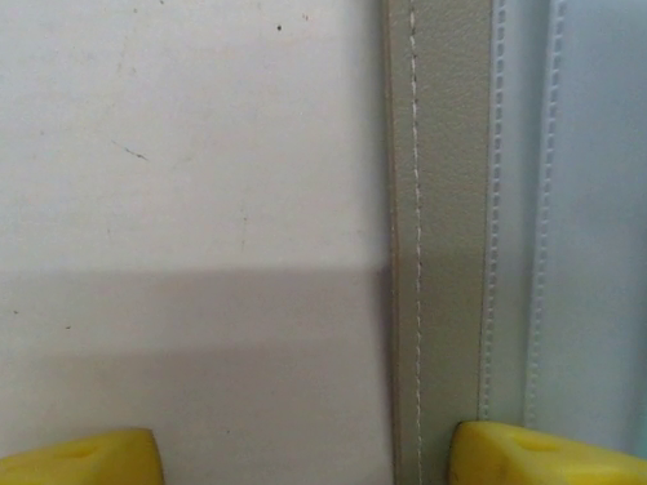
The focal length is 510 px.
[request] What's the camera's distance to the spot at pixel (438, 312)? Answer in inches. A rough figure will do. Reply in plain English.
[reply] The distance from the camera to the spot at pixel (438, 312) is 3 inches.
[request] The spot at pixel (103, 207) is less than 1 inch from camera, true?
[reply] no
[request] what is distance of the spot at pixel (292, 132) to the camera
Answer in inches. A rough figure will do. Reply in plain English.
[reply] The distance from the camera to the spot at pixel (292, 132) is 3 inches.
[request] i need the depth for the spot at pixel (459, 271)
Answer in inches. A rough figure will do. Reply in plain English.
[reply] In camera coordinates, the spot at pixel (459, 271) has a depth of 3 inches.
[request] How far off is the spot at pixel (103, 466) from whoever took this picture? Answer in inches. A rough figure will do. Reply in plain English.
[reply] The spot at pixel (103, 466) appears at a camera distance of 3 inches.
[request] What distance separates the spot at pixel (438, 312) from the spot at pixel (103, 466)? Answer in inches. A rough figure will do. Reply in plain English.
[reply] distance from the spot at pixel (438, 312) to the spot at pixel (103, 466) is roughly 2 inches
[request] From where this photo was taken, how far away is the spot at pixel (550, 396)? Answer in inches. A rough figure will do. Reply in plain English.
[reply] The spot at pixel (550, 396) lies at roughly 3 inches from the camera.
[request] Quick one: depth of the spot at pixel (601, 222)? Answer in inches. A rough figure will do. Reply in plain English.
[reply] The spot at pixel (601, 222) lies at roughly 3 inches from the camera.
